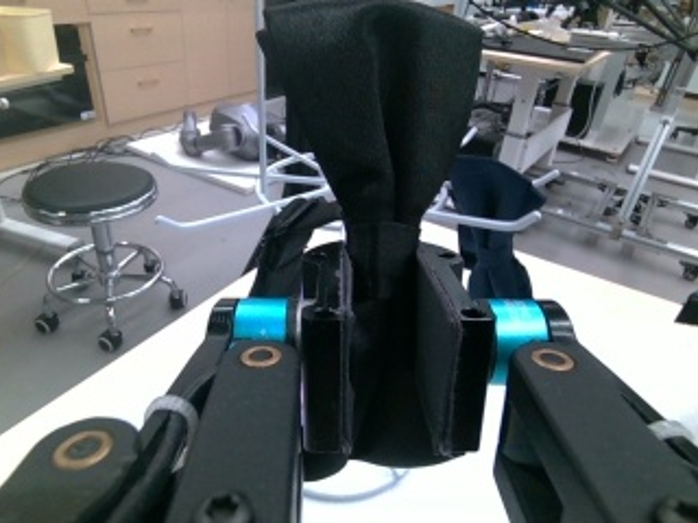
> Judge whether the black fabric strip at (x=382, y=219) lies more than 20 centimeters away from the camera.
No.
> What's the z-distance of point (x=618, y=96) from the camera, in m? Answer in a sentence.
The estimated depth of point (x=618, y=96) from the camera is 3.419 meters.
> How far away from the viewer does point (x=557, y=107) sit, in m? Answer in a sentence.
Point (x=557, y=107) has a depth from the camera of 2.459 meters.
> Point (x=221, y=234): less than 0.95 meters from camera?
No.
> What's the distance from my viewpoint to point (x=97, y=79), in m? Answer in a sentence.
From where the picture was taken, point (x=97, y=79) is about 2.376 meters away.
